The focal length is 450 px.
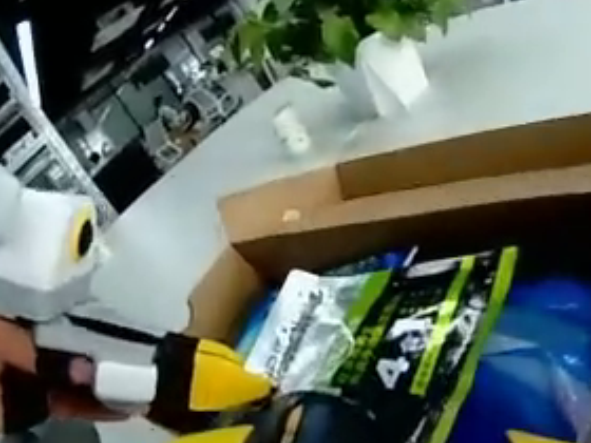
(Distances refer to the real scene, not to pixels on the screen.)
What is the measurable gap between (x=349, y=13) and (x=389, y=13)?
2.23 inches

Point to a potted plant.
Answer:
(357, 3)

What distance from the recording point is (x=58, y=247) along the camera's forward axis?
203mm

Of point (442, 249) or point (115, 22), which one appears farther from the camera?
point (115, 22)

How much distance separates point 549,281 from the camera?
0.172m

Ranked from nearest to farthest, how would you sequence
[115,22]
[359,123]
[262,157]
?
[359,123], [262,157], [115,22]

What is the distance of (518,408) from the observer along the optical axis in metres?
0.140

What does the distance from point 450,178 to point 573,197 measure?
0.205 meters

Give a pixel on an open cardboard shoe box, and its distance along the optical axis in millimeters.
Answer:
(421, 161), 387 millimeters

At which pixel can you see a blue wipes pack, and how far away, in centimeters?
(547, 340), 15.3 centimeters

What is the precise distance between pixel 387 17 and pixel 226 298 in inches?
16.93

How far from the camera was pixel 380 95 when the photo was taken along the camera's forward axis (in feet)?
2.212

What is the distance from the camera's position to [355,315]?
218mm

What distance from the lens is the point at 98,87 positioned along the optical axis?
18.707 ft

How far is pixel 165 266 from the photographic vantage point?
734 mm

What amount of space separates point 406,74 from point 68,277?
23.66 inches

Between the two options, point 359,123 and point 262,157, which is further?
point 262,157

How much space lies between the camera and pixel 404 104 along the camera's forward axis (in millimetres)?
679

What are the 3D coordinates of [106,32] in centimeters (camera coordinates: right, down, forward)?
(-267.1, -252.4, 530.6)

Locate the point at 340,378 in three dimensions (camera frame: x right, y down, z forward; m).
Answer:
(0.019, 0.072, 0.193)
